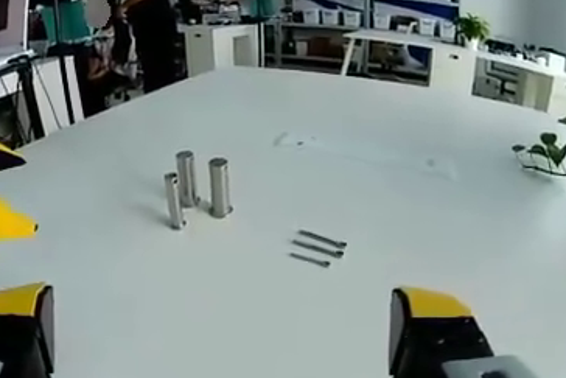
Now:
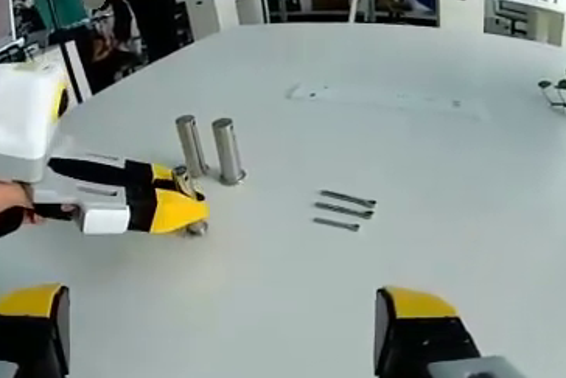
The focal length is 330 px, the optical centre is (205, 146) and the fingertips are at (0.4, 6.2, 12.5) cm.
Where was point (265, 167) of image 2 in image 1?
[250, 203]
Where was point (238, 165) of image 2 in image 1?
[227, 201]
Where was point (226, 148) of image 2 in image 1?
[218, 185]
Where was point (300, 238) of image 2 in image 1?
[277, 270]
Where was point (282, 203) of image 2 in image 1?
[262, 237]
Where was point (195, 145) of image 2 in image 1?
[190, 178]
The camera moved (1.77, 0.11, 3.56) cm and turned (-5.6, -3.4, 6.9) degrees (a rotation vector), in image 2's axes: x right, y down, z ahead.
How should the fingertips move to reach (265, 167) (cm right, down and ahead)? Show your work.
In image 1: (250, 203)
Lens distortion: small
Corrected for the turn = (250, 203) rotated by (5.6, 3.4, -6.9) degrees = (274, 164)
Parallax in x = 274 − 265 = 9 px, too small to triangulate
Estimated depth ≈ 34.5 cm
Right of the camera = (x − centre x) × depth / focal length = (265 − 205) × 34.5 / 330 = 6.3 cm
Down from the camera = (y − centre y) × depth / focal length = (167 − 146) × 34.5 / 330 = 2.2 cm
From the fingertips = (right, down, depth) − fingertips = (6.3, 2.2, 34.5) − (0.4, 6.2, 12.5) = (5.9, -4.0, 22.0) cm
Would closing now pinch that exact spot? no
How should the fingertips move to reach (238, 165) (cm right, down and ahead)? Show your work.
In image 1: (227, 201)
Lens distortion: small
Corrected for the turn = (227, 201) rotated by (5.6, 3.4, -6.9) degrees = (251, 164)
Parallax in x = 251 − 238 = 13 px
Pixels from centre = 251 − 205 = 46 px
Depth = (focal length × move right − pixels from centre × move ahead) / parallax = (330 × 1.77 − 46 × 3.56) / 13 = (584.1 − 163.76) / 13 = 420.34 / 13 = 32.3 cm
Right of the camera = (x − centre x) × depth / focal length = (238 − 205) × 32.3 / 330 = 3.2 cm
Down from the camera = (y − centre y) × depth / focal length = (165 − 146) × 32.3 / 330 = 1.9 cm
From the fingertips = (right, down, depth) − fingertips = (3.2, 1.9, 32.3) − (0.4, 6.2, 12.5) = (2.8, -4.3, 19.8) cm
Would closing now pinch that exact spot? no
